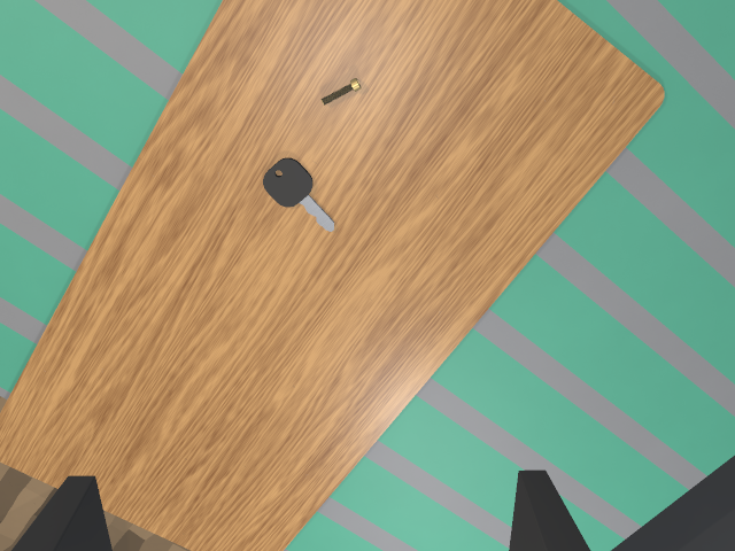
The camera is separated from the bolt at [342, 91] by 326mm.
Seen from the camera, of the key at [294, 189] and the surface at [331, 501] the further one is the surface at [331, 501].
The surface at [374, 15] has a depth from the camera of 316mm.
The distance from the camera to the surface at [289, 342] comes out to 392mm.
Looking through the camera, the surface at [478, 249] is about 367mm away.
